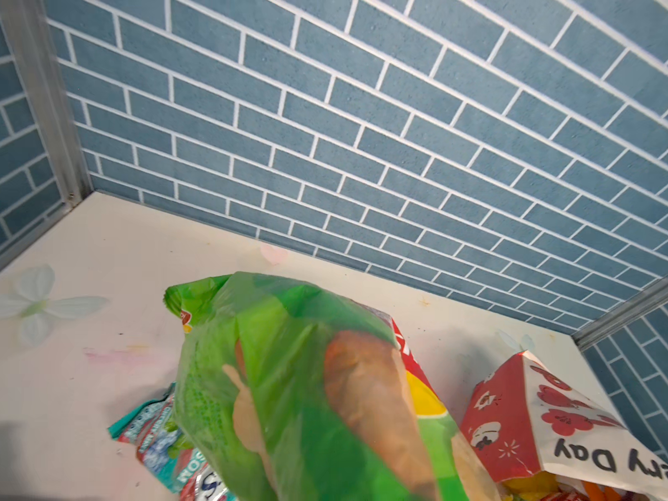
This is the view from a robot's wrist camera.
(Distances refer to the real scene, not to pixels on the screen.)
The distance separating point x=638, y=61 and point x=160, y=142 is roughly 0.695 m.
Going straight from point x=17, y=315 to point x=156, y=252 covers 0.166 m.
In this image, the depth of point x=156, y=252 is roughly 0.462 m.
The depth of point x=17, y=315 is 0.341 m.
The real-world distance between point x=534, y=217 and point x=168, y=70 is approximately 0.649 m.
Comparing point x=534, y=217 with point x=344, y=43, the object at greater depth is point x=534, y=217.
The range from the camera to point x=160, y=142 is 0.484 m.
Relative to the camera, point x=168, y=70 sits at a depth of 0.422 m.
